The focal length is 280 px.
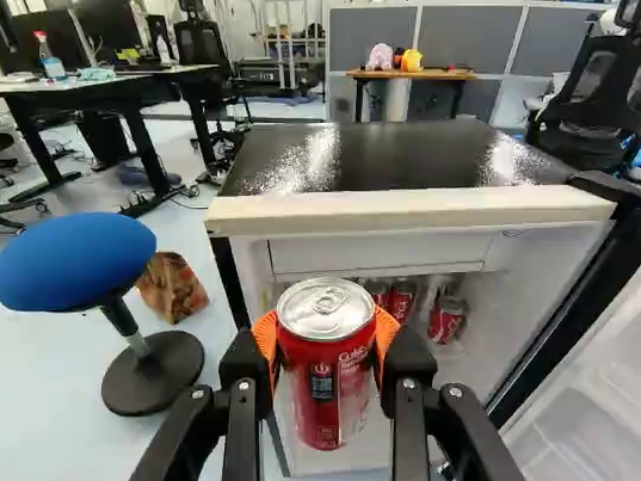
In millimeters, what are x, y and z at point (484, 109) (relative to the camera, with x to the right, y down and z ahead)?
(1634, -1299, 2943)

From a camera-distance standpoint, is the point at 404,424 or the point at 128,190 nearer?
the point at 404,424

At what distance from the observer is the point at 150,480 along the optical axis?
83 mm

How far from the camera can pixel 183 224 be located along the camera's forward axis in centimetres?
186.8

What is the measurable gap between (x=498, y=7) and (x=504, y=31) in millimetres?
191

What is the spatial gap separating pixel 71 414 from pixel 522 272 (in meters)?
1.30

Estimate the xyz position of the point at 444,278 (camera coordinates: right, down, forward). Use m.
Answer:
(0.241, 0.075, 0.542)

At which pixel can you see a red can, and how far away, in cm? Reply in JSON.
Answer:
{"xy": [321, 387], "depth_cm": 15.6}

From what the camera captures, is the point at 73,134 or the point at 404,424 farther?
the point at 73,134

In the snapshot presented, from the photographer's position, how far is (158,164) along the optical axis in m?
2.02

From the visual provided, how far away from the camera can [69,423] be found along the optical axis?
0.84 metres

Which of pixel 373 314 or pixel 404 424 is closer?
pixel 404 424

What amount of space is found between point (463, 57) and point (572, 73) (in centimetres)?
159.0

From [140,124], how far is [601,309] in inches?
86.73

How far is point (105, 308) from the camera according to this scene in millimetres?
715

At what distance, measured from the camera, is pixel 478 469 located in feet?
0.28

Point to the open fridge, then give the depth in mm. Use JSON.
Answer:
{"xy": [408, 159], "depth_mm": 410}

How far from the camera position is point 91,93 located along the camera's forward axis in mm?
1442

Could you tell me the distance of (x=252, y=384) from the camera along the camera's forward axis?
0.12m
